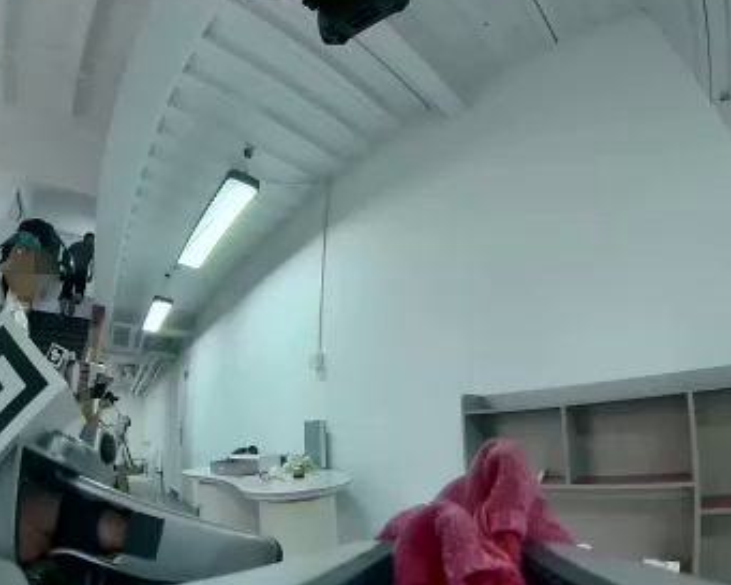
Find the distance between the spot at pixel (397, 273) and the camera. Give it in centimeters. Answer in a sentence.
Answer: From where the picture was taken, the spot at pixel (397, 273) is about 151.7 centimetres away.
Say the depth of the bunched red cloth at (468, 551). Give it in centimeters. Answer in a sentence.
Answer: The camera sees the bunched red cloth at (468, 551) at a depth of 6.2 centimetres.
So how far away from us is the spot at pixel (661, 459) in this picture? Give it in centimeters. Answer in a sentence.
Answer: The spot at pixel (661, 459) lies at roughly 51.2 centimetres from the camera.
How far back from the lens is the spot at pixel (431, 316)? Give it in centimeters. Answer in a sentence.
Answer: The spot at pixel (431, 316) is at a depth of 127.7 centimetres.
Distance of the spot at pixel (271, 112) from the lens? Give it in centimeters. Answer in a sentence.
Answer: The camera sees the spot at pixel (271, 112) at a depth of 190.2 centimetres.
